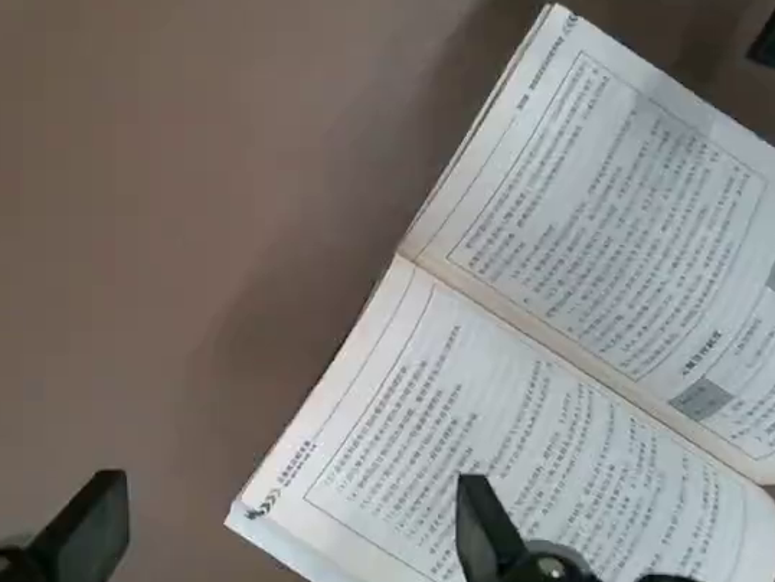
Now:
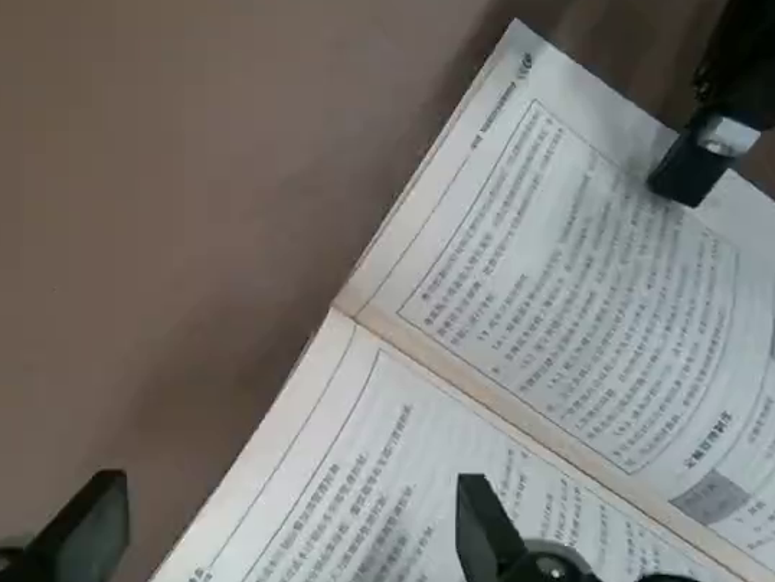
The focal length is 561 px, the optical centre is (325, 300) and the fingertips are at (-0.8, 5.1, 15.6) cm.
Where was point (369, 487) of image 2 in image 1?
[429, 383]
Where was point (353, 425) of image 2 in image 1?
[416, 339]
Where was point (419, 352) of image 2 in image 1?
[465, 287]
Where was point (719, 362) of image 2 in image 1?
[717, 291]
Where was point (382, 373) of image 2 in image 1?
[436, 304]
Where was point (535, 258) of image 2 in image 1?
[563, 210]
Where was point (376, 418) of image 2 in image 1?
[433, 335]
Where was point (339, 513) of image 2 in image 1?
[407, 402]
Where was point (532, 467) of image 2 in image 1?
[554, 374]
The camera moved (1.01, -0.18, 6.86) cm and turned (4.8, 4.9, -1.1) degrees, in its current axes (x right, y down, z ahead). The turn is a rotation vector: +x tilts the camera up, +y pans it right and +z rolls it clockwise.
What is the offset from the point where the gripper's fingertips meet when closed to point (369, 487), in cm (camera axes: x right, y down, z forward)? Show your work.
Match in image 1: (429, 383)
Lens distortion: small
With the camera's turn undone = (429, 383) rotated by (-4.8, -4.9, 1.1) degrees = (379, 432)
Parallax in y = 432 - 487 = -55 px
Pixels from centre = 432 - 300 = 132 px
Depth = (focal length * move down - pixels from centre * move ahead) / parallax = (561 * (-0.18) - 132 * 6.86) / (-55) = (-100.98 - 905.52) / (-55) = -1006.5 / (-55) = 18.3 cm
Right of the camera = (x - centre x) * depth / focal length = (369 - 325) * 18.3 / 561 = 1.4 cm
Down from the camera = (y - centre y) * depth / focal length = (487 - 300) * 18.3 / 561 = 6.1 cm
Offset = (right, down, depth) - fingertips = (1.4, 6.1, 18.3) - (-0.8, 5.1, 15.6) = (2.2, 1.0, 2.7) cm
Would the fingertips close on that exact spot? no
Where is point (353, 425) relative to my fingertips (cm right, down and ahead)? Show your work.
Match in image 1: (416, 339)
Lens distortion: small
With the camera's turn undone = (416, 339) rotated by (-4.8, -4.9, 1.1) degrees = (367, 387)
Parallax in y = 387 - 425 = -38 px
Pixels from centre = 387 - 300 = 87 px
Depth = (focal length * move down - pixels from centre * move ahead) / parallax = (561 * (-0.18) - 87 * 6.86) / (-38) = (-100.98 - 596.82) / (-38) = -697.8 / (-38) = 18.4 cm
Right of the camera = (x - centre x) * depth / focal length = (353 - 325) * 18.4 / 561 = 0.9 cm
Down from the camera = (y - centre y) * depth / focal length = (425 - 300) * 18.4 / 561 = 4.1 cm
Offset = (right, down, depth) - fingertips = (0.9, 4.1, 18.4) - (-0.8, 5.1, 15.6) = (1.7, -1.0, 2.8) cm
Would the fingertips close on that exact spot? no
